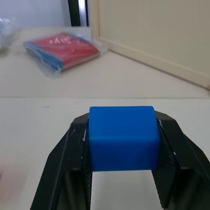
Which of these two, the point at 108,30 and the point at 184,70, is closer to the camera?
the point at 184,70

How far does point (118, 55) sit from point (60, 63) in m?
0.144

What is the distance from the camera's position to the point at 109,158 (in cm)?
7.2

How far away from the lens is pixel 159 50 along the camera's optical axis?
1.012ft

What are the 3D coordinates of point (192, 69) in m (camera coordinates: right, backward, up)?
(0.142, -0.278, 0.058)

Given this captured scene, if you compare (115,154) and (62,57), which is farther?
(62,57)

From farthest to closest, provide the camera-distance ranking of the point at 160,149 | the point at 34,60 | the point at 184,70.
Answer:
the point at 34,60, the point at 184,70, the point at 160,149

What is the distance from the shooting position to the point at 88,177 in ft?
0.212

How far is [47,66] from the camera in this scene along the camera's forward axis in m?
0.334

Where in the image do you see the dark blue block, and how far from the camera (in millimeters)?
[122, 138], 68 millimeters

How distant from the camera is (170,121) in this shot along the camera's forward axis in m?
0.072

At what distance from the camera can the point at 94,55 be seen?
0.369 m

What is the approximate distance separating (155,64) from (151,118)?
0.272 metres

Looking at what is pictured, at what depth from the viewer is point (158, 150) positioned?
0.070 metres

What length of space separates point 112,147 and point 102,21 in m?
0.373

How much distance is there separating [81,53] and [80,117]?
0.301 m

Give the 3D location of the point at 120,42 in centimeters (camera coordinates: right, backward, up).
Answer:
(3.3, -36.8, 13.5)

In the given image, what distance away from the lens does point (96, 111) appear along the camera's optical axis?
0.077 meters
